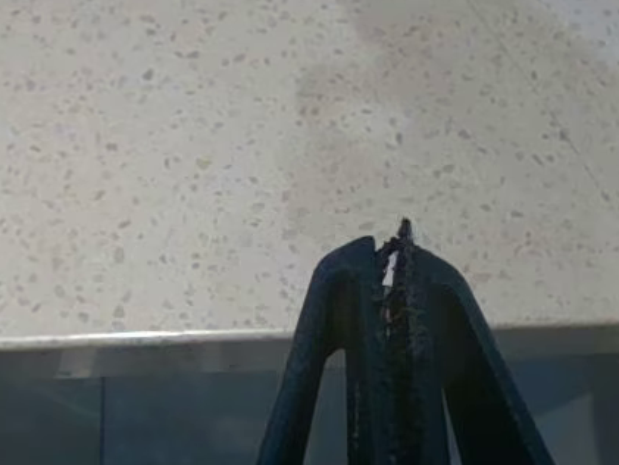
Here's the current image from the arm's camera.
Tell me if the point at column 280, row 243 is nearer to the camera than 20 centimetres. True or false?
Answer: False
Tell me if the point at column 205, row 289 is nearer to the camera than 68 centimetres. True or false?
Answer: True
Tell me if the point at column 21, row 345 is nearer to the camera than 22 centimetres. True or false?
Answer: False
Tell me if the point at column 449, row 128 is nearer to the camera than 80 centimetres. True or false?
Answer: True
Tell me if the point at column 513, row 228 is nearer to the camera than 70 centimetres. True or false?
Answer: True
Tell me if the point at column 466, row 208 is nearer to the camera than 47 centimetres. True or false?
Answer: True
